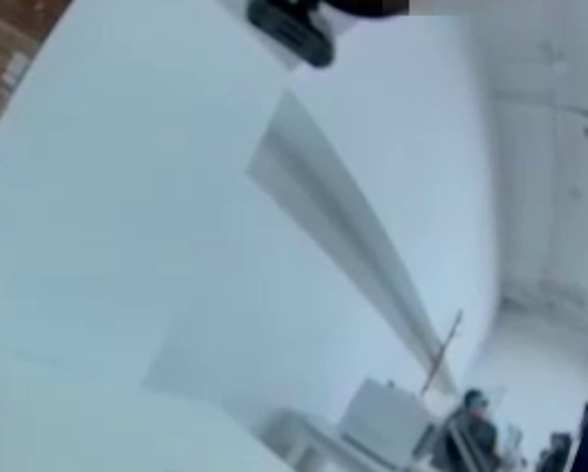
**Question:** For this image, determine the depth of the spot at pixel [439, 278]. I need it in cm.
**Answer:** approximately 192.4cm

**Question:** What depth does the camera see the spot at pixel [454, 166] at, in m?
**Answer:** approximately 1.793m

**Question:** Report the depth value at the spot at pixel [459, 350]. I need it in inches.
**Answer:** approximately 125.8in

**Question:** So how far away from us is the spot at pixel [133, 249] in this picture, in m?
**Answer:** approximately 0.500m

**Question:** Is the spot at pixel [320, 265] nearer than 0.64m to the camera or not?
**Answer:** no

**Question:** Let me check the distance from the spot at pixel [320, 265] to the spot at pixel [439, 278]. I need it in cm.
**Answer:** approximately 97.0cm

